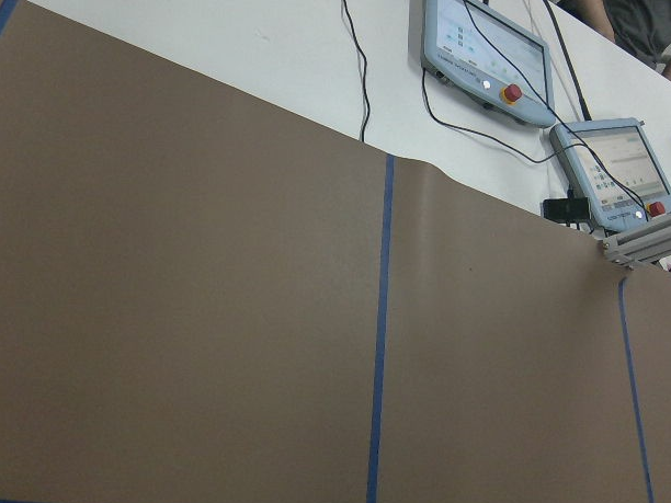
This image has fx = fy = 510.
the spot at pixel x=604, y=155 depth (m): 0.996
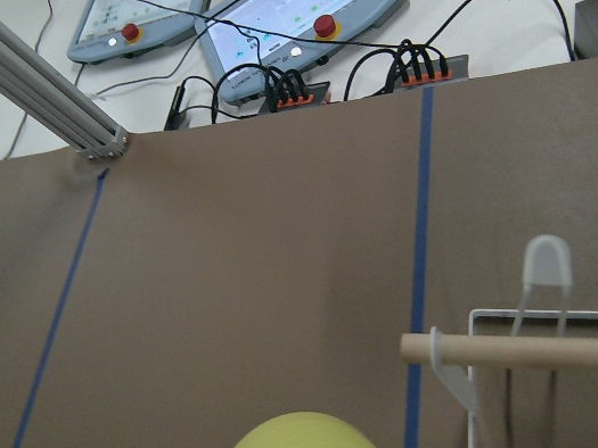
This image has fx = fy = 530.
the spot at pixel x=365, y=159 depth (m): 0.509
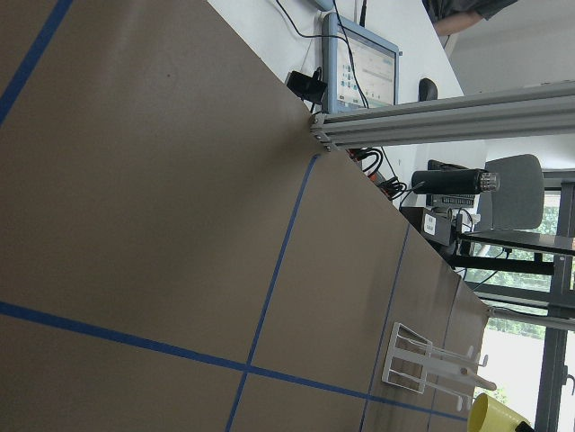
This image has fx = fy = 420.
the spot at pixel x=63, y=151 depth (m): 0.391
